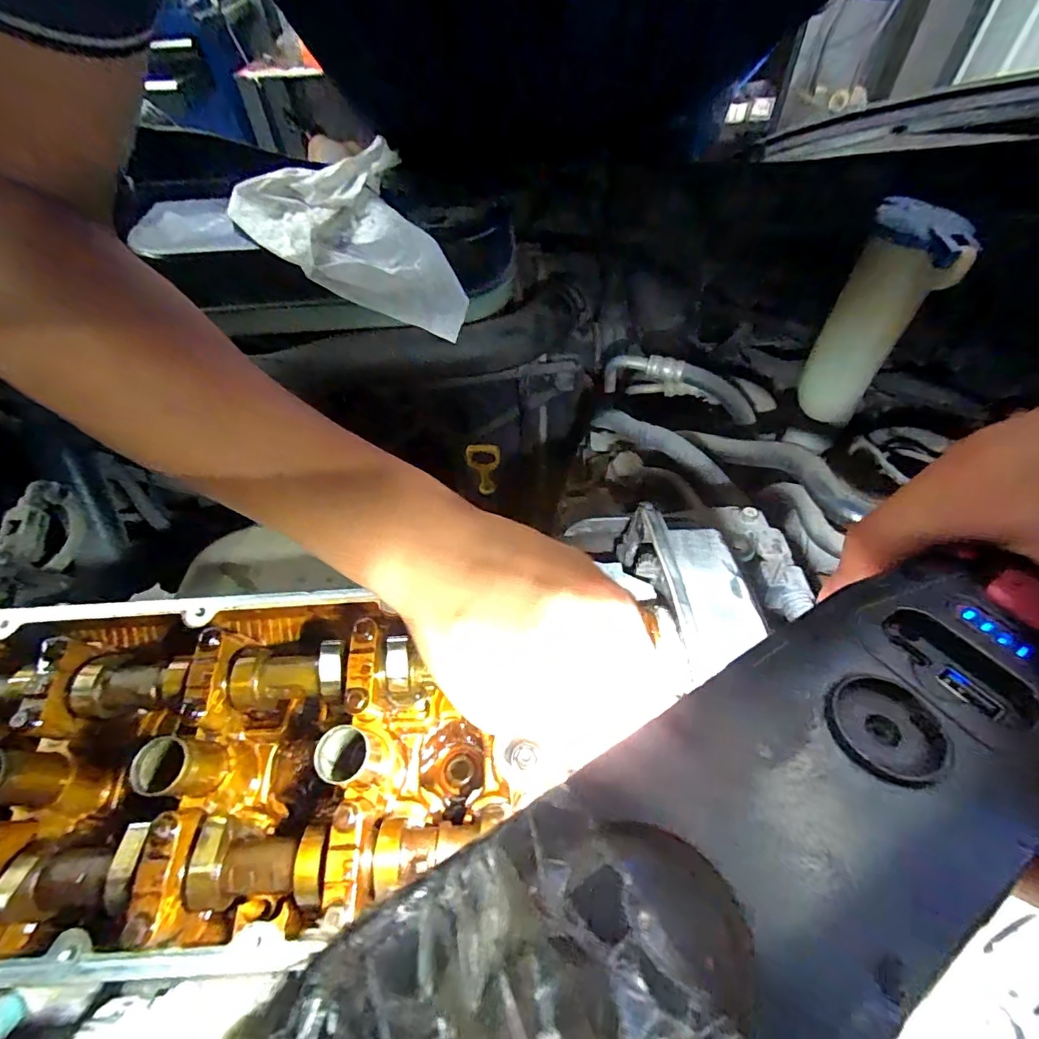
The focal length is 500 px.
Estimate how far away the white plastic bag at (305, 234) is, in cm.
37.0
